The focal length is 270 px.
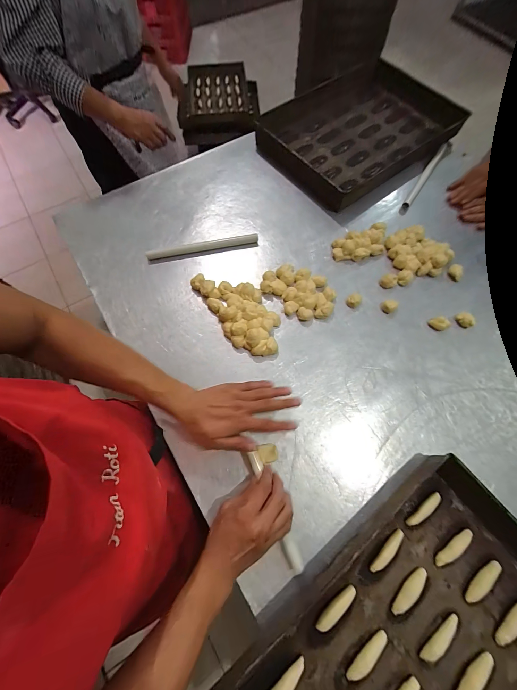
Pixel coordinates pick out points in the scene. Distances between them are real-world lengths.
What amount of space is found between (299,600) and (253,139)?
3.653ft

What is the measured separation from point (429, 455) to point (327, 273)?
0.438 metres

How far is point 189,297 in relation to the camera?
2.046ft

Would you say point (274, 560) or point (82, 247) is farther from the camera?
point (82, 247)

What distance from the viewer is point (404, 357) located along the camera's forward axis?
0.579m

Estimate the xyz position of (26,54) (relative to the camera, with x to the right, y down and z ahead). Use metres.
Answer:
(-0.565, -0.706, 0.658)

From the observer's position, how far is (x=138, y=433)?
0.381m

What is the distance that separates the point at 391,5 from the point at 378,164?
1.158m

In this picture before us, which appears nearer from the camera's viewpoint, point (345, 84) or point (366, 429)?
point (366, 429)

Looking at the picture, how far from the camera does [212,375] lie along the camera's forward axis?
55.0 cm

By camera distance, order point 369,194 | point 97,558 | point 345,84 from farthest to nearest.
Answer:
1. point 345,84
2. point 369,194
3. point 97,558

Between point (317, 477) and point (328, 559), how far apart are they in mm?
120

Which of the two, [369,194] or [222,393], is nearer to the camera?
[222,393]

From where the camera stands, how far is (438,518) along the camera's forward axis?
1.522ft

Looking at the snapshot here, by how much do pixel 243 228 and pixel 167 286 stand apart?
24.5 centimetres

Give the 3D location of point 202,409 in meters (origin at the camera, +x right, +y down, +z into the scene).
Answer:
(-0.091, 0.105, 0.443)

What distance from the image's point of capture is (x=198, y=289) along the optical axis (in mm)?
621

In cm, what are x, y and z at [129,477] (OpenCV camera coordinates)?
(-14.9, 15.3, 31.3)

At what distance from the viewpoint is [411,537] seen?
1.488 feet

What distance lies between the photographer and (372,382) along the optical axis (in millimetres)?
556

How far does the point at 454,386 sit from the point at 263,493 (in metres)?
0.445

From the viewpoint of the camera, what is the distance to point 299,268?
2.201ft

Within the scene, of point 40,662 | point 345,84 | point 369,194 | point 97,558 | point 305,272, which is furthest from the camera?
point 345,84
